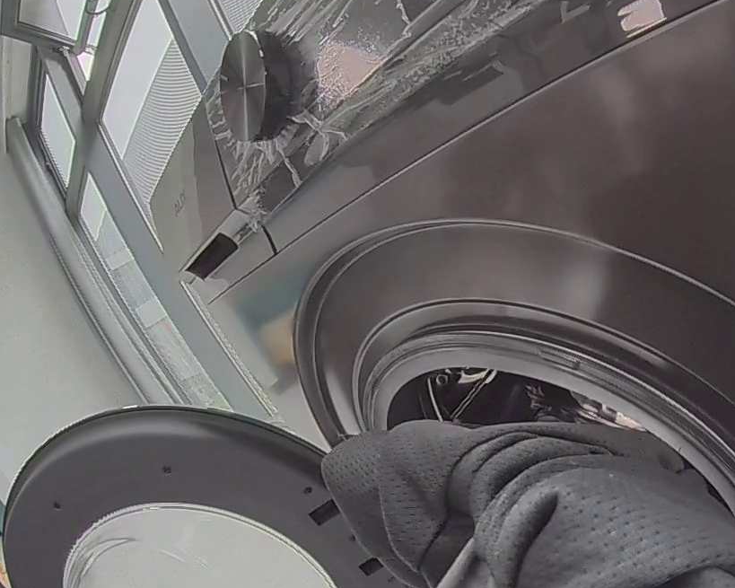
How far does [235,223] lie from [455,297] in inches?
6.73

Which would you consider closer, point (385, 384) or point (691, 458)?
point (691, 458)

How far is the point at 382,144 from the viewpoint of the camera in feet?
0.688

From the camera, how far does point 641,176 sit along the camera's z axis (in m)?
0.136

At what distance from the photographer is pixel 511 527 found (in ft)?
0.237

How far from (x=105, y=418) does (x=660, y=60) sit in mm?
488

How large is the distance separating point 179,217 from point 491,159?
316 mm

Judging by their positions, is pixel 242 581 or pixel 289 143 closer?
pixel 289 143

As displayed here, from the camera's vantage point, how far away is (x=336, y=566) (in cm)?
42.8

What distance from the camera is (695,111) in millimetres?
113

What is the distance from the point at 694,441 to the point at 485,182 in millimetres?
155

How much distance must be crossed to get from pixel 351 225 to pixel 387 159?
5.3 cm

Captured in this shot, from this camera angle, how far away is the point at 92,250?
3622 mm

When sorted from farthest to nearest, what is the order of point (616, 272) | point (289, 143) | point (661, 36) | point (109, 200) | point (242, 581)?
point (109, 200)
point (242, 581)
point (289, 143)
point (616, 272)
point (661, 36)

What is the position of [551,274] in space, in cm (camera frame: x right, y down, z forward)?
(7.8, -0.9, 18.9)

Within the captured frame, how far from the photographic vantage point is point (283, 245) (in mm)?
314

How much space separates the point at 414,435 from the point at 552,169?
0.362 feet

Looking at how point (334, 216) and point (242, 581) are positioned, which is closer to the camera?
point (334, 216)

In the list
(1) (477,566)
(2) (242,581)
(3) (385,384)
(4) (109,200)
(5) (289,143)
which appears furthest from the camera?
(4) (109,200)

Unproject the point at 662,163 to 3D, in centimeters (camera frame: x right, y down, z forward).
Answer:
(9.4, -4.4, 12.9)

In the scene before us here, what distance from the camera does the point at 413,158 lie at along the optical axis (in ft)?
0.663

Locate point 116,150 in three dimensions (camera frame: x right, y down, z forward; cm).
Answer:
(-146.6, -78.6, 259.1)

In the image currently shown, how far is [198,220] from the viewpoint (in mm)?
374
